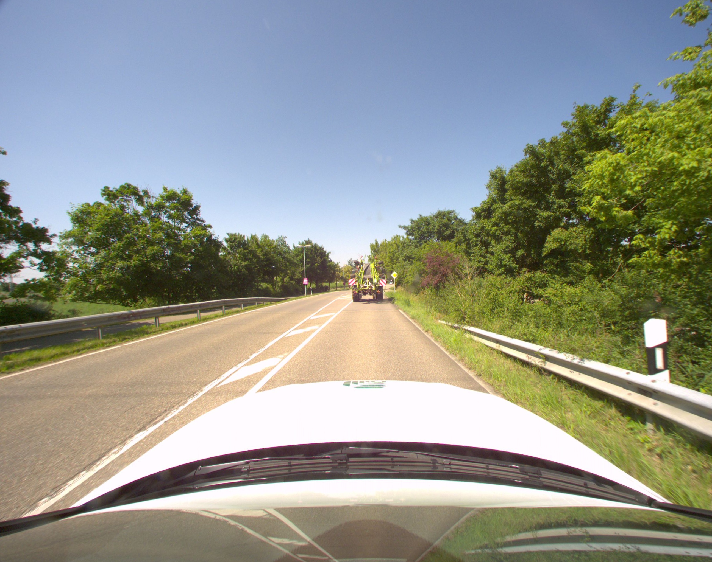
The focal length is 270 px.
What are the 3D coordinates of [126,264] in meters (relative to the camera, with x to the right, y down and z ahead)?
(-13.24, -0.82, 15.06)

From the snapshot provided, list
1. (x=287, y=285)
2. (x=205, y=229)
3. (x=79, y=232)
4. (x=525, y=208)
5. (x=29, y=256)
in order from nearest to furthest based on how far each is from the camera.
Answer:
1. (x=525, y=208)
2. (x=29, y=256)
3. (x=79, y=232)
4. (x=205, y=229)
5. (x=287, y=285)

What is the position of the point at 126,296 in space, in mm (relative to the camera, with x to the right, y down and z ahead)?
(-14563, 1070, 16549)

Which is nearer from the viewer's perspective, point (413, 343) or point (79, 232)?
point (413, 343)

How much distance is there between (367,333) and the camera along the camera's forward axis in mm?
7644

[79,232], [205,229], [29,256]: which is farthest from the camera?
[205,229]

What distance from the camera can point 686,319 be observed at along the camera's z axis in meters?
3.83

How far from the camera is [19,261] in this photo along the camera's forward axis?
10336 mm

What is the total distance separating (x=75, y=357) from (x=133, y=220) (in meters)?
16.2

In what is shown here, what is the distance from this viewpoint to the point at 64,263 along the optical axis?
11949 mm

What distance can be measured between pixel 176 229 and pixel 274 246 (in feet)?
50.8

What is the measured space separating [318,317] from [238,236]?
69.4 ft

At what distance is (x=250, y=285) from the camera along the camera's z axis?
96.0ft

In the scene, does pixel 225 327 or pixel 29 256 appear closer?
pixel 225 327

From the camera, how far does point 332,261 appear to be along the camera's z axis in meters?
66.3

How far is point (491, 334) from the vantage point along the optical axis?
5137 mm

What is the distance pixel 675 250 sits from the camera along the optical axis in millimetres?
4786

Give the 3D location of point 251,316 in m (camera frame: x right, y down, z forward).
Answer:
(-5.03, 1.69, 12.23)

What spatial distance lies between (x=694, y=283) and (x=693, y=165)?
6.10ft

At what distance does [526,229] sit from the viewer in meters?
10.8

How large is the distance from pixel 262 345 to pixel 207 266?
1780cm

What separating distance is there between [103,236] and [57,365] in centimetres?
1386
